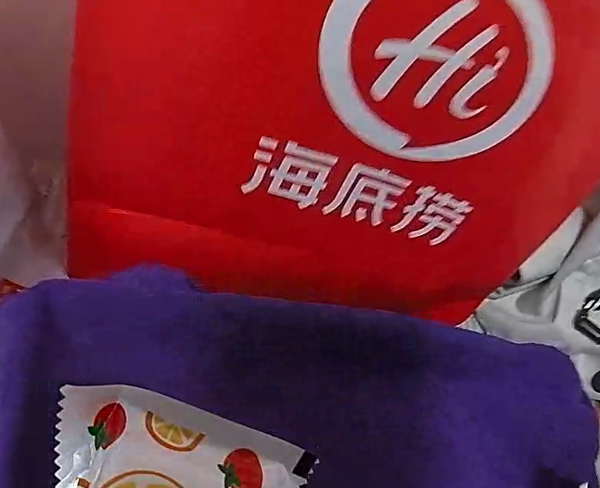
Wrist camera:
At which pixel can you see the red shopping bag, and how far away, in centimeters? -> (262, 31), 13.6 cm
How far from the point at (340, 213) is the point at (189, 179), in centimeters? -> 6.1 cm
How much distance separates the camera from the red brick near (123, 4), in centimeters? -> This photo doesn't show any red brick.
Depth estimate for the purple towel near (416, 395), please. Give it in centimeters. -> 24.5 cm
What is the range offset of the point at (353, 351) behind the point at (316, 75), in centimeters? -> 7.4 cm
